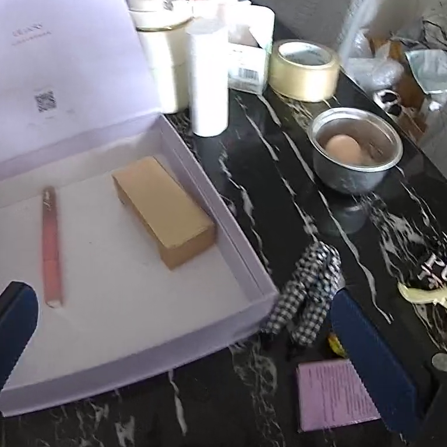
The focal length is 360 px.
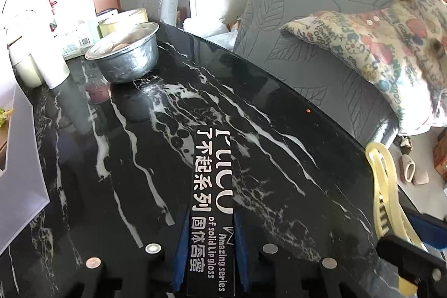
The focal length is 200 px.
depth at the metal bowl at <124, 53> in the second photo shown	17.6 cm
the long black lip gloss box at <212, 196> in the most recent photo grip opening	2.4 cm
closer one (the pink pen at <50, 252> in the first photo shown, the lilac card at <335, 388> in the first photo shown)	the lilac card
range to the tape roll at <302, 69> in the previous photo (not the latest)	43.2 cm
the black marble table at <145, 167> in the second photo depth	15.4 cm
